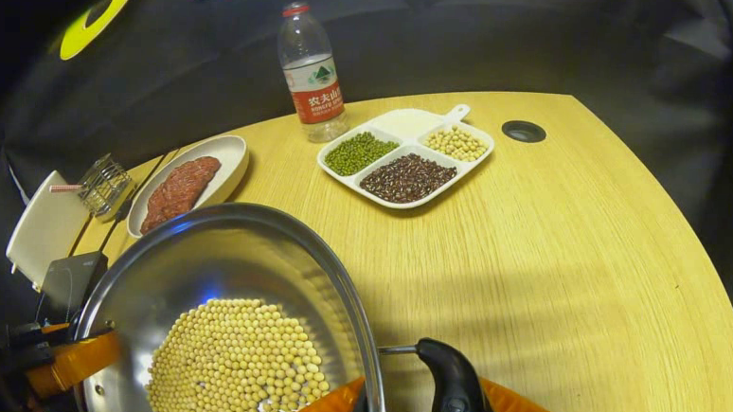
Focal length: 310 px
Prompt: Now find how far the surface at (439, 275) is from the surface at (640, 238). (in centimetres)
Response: ~18.6 cm

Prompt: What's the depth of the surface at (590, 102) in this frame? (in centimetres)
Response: ~39.8 cm

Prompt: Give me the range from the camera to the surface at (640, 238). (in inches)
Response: ~7.2 in

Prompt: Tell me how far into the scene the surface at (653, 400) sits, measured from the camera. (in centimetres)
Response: ~8.5 cm

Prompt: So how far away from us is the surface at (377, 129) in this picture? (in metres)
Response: ~0.362 m

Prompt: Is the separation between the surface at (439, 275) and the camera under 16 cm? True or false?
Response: false

